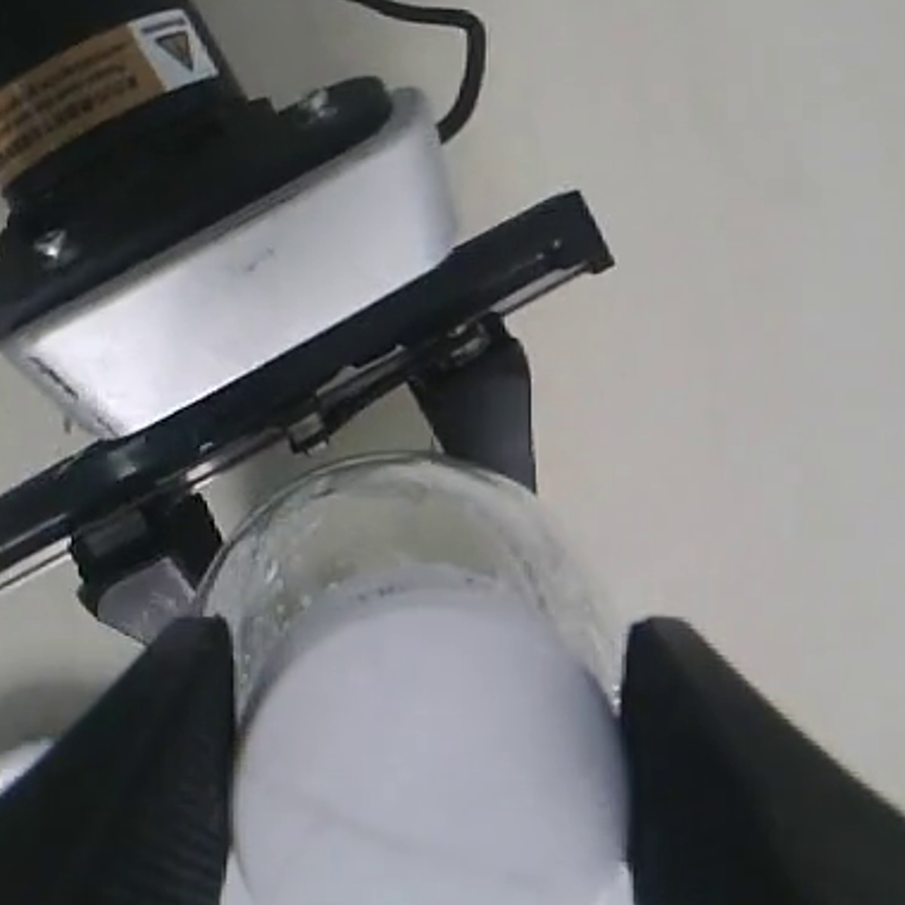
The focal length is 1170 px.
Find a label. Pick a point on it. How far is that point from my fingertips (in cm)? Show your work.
Where the fingertips would meet: at (432, 710), depth ~ 12.0 cm
Label: at (148, 58), depth ~ 23.2 cm
Ahead = object depth - fingertip depth = 23.2 - 12.0 = 11.2 cm
Right of the fingertips ~ -5.4 cm
Down from the fingertips ~ -9.7 cm
Total distance = sqrt(ahead**2 + right**2 + down**2) = sqrt(11.2**2 + (-5.4)**2 + (-9.7)**2) = 15.8 cm
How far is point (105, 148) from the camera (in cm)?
22.9
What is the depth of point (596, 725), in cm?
10.9
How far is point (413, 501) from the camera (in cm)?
16.9
